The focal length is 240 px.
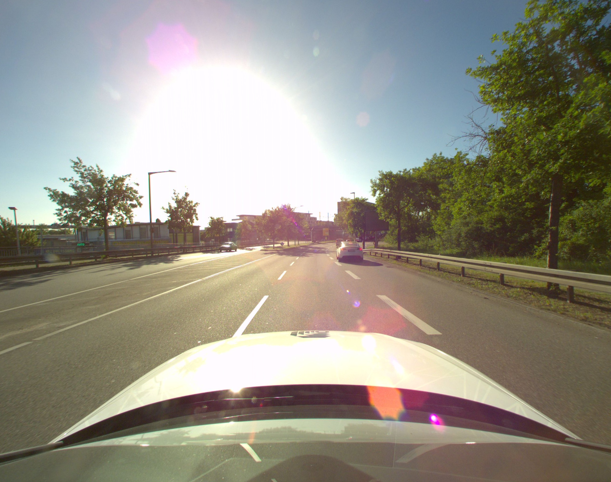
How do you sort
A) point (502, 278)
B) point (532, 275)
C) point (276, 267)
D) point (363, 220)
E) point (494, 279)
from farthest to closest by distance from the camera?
point (363, 220)
point (276, 267)
point (494, 279)
point (502, 278)
point (532, 275)

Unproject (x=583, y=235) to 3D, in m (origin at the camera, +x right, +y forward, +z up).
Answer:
(11.18, 9.46, 0.21)

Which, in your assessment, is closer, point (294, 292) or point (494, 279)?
point (294, 292)

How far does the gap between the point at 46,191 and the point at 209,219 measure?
2657cm

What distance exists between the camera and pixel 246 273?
11818 millimetres

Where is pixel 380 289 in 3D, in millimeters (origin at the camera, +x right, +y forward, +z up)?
(2436, 7702, -1559)

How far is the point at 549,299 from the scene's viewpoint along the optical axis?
5.43 meters

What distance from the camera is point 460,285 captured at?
25.3 ft

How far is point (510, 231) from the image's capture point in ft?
49.3

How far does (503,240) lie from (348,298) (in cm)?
1422

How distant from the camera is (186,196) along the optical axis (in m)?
30.9

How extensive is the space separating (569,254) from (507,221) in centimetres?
411

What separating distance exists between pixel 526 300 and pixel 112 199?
24.1 m

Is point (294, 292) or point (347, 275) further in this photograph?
point (347, 275)

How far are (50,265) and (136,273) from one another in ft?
30.3

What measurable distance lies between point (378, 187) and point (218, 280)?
12.8 meters

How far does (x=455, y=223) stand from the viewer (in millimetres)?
22841

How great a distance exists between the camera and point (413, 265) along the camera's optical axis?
13.5 m

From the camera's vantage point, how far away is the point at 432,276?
976 cm

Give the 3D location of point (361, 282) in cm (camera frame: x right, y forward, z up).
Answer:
(216, 917, -158)

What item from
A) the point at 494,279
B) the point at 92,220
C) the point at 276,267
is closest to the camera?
the point at 494,279

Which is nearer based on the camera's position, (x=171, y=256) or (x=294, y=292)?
(x=294, y=292)

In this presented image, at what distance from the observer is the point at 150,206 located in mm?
24120
